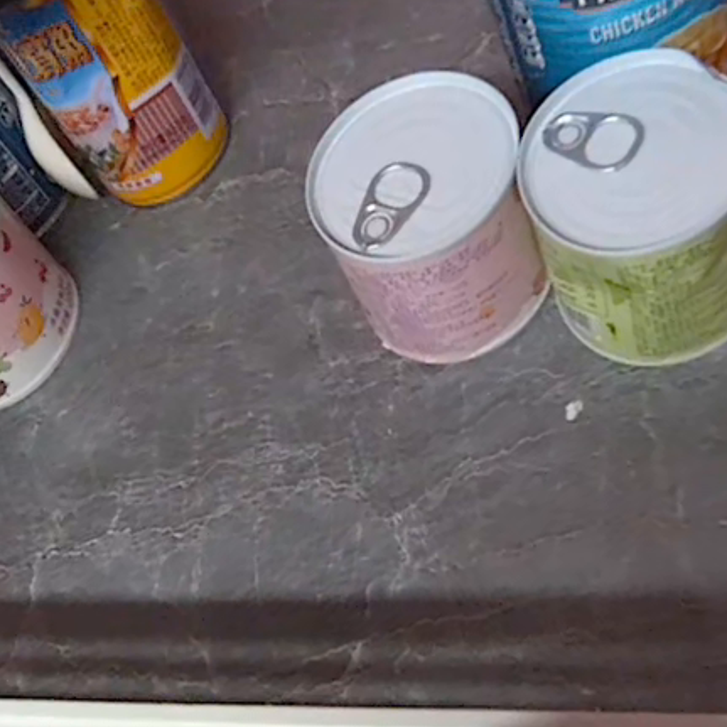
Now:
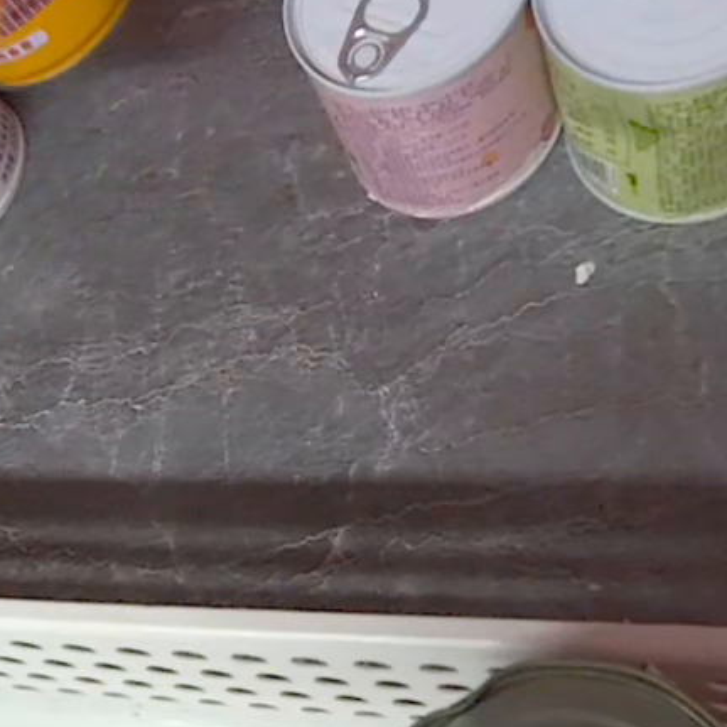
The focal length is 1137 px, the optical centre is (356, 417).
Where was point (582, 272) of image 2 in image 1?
[572, 410]
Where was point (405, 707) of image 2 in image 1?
out of view
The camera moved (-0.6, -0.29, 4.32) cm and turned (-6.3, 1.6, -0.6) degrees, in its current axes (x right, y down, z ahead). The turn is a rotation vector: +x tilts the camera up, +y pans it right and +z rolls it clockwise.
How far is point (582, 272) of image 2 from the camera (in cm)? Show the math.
Match in image 1: (572, 410)
Lens distortion: small, but non-square pixels can throw off triangulation
Depth ≈ 34.6 cm
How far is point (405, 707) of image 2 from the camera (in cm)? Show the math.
Match in image 1: out of view, so can't triangulate
Depth ≈ 27.6 cm
